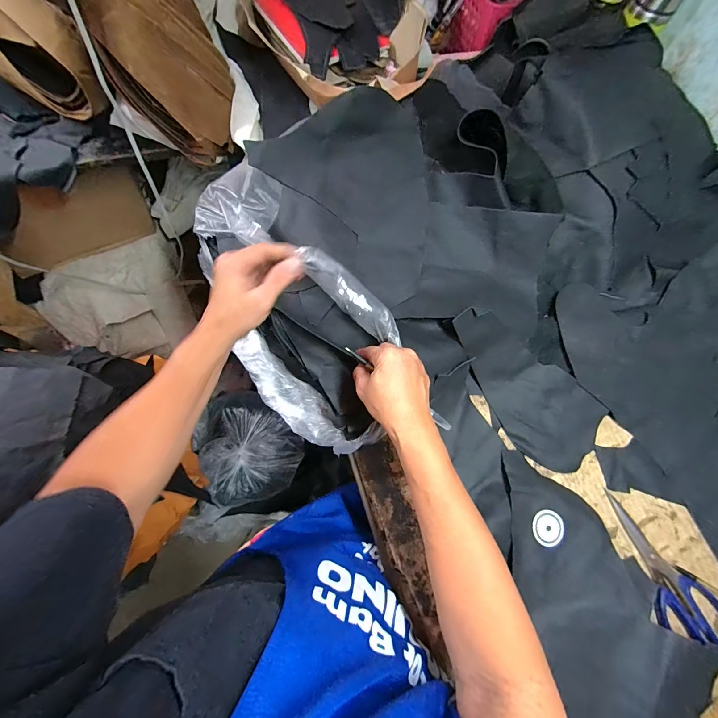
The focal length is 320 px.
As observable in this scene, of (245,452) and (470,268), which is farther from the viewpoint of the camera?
(245,452)

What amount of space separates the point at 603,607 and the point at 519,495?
13.9cm

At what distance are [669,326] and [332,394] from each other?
0.501 metres

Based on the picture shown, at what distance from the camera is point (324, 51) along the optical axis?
1.524 feet

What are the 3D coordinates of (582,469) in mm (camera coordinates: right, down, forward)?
(296, 145, 429)

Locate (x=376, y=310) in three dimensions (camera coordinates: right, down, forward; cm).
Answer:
(1.9, -5.3, 35.4)

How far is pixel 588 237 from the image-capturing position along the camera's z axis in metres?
0.460

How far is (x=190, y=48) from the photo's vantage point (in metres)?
0.444

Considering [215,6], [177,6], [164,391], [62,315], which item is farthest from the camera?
[62,315]

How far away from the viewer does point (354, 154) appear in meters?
0.440

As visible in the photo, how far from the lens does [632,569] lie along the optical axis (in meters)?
0.387

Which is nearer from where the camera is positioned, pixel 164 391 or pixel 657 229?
pixel 164 391

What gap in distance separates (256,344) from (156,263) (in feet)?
2.260

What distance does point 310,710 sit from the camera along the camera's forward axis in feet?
0.621

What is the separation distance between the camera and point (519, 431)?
44.3 cm

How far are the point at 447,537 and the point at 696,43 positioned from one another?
2.464ft

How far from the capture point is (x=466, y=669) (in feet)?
0.812

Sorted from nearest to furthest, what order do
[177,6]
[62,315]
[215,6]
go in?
1. [177,6]
2. [215,6]
3. [62,315]

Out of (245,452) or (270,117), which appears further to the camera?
(245,452)

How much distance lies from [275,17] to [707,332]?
82.5 centimetres

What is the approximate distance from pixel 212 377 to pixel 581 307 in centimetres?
50.6

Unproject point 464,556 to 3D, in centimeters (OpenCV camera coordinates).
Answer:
(8.3, 15.6, 25.7)

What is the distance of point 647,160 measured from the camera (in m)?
0.431
